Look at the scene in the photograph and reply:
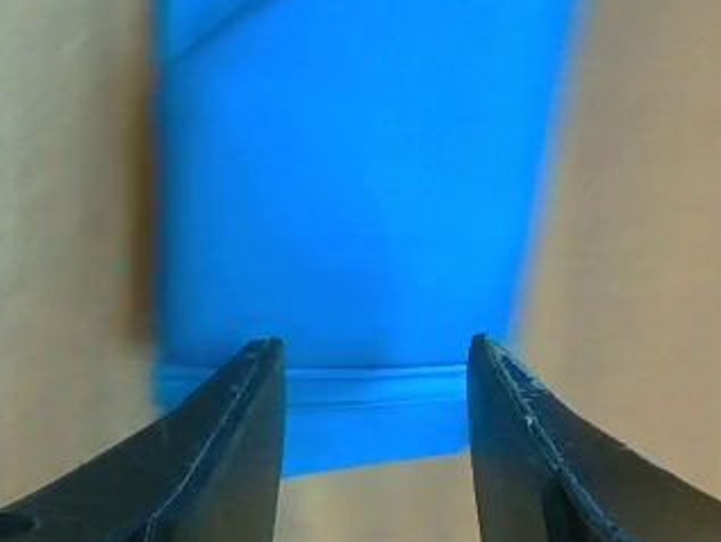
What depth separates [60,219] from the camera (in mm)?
183

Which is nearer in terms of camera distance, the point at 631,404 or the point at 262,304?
the point at 262,304

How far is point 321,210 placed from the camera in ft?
0.585

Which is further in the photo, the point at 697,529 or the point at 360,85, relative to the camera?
the point at 360,85

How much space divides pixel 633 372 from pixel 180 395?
4.77 inches

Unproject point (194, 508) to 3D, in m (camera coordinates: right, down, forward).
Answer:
(-0.015, 0.021, 0.081)

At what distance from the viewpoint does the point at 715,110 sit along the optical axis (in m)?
0.222

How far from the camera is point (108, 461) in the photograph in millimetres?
94

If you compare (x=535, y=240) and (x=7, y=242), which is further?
(x=535, y=240)

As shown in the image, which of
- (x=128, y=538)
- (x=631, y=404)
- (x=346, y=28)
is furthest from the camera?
(x=631, y=404)

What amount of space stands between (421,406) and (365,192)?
0.055 metres

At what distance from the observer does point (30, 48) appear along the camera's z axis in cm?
17.2

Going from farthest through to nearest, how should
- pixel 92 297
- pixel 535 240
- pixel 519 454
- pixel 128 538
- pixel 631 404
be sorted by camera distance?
pixel 631 404, pixel 535 240, pixel 92 297, pixel 519 454, pixel 128 538

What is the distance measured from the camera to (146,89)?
0.591 ft

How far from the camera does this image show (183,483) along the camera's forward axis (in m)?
0.087

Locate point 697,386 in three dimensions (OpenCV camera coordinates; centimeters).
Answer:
(9.4, 3.2, 24.8)

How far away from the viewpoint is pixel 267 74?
0.545 ft

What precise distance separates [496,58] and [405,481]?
0.110m

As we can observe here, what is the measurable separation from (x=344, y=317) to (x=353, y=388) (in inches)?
0.70

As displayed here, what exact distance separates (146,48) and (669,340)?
154 millimetres

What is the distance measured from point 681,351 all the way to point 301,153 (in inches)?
5.08

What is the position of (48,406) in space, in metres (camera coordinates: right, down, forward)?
(-0.067, 0.029, 0.195)

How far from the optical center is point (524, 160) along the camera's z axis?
0.614 ft
